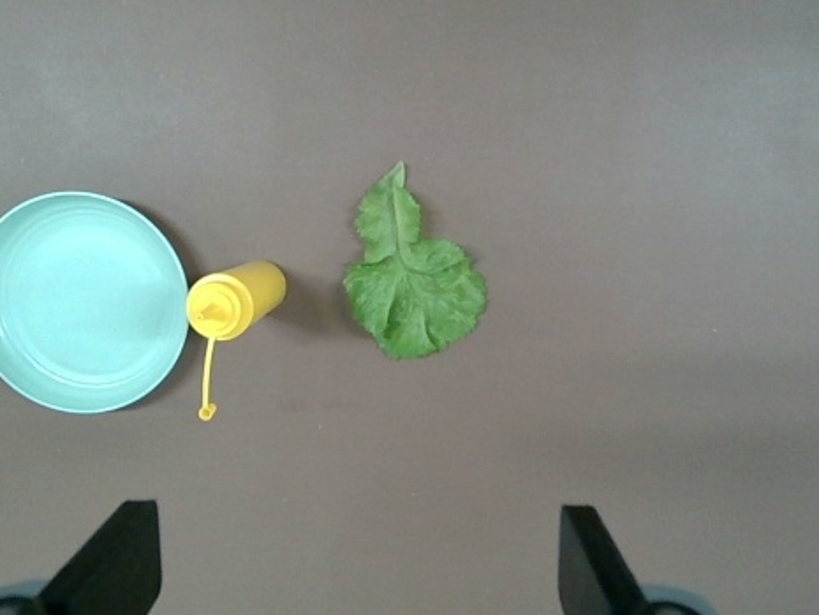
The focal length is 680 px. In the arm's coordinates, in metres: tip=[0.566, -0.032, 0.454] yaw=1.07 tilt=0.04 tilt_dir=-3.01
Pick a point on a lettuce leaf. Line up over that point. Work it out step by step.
Lettuce leaf: pixel (416, 288)
Spot straight below the gripper: (407, 299)
Offset right in the picture ≈ 0.009 m
Offset up in the picture ≈ 0.009 m
Picture right, in the arm's axes = (cos(yaw), sin(yaw)) = (cos(1.07), sin(1.07)) = (0.480, 0.877)
Picture up, in the arm's axes = (-sin(yaw), cos(yaw)) = (-0.877, 0.480)
Move = offset right · picture right + offset up · picture up = 0.009 · (0.480, 0.877) + 0.009 · (-0.877, 0.480) = (-0.004, 0.012) m
Goal = tip + move = (0.566, -0.032) + (-0.004, 0.012) = (0.562, -0.020) m
Length of the move = √((-0.004)² + 0.012²) = 0.013 m
Already lined up (within 0.02 m)? 0.013 < 0.02, so yes
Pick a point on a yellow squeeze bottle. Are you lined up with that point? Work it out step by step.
Yellow squeeze bottle: pixel (228, 300)
Spot straight below the gripper: (407, 299)
Offset right in the picture ≈ -0.120 m
Offset up in the picture ≈ 0.017 m
Picture right, in the arm's axes = (cos(yaw), sin(yaw)) = (cos(1.07), sin(1.07)) = (0.480, 0.877)
Picture up, in the arm's axes = (-sin(yaw), cos(yaw)) = (-0.877, 0.480)
Move = offset right · picture right + offset up · picture up = -0.120 · (0.480, 0.877) + 0.017 · (-0.877, 0.480) = (-0.073, -0.097) m
Goal = tip + move = (0.566, -0.032) + (-0.073, -0.097) = (0.493, -0.129) m
Length of the move = √((-0.073)² + (-0.097)²) = 0.121 m
Lined up (within 0.02 m)? 0.121 ≥ 0.02, so no
